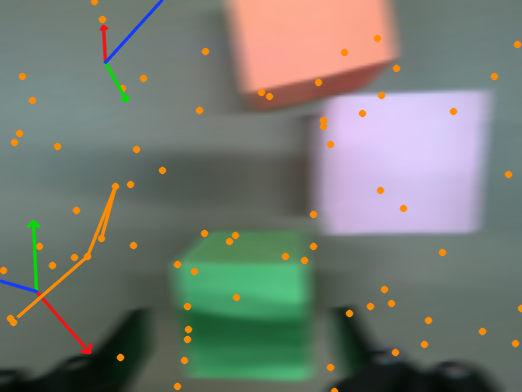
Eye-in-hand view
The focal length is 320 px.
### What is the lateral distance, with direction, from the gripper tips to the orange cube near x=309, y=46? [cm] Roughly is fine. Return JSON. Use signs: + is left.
{"left_cm": -3}

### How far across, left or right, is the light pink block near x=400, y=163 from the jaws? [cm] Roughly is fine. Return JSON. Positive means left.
{"left_cm": -7}

